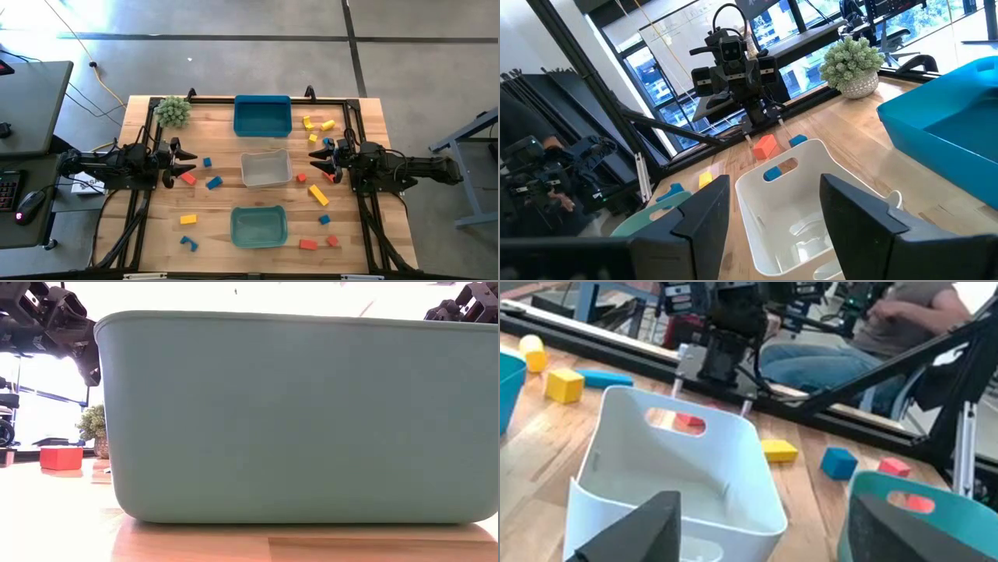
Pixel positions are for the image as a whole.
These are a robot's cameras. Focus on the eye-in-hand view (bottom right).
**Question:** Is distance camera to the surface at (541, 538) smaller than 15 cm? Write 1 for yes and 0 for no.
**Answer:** 0

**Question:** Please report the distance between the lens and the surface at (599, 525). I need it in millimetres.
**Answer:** 284 mm

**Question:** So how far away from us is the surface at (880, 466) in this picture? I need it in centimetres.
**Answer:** 65.7 cm

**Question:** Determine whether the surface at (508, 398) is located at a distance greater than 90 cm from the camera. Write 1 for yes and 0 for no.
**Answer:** 0

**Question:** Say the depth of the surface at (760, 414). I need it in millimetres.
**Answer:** 753 mm

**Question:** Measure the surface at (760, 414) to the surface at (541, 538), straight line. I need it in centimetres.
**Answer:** 44.7 cm

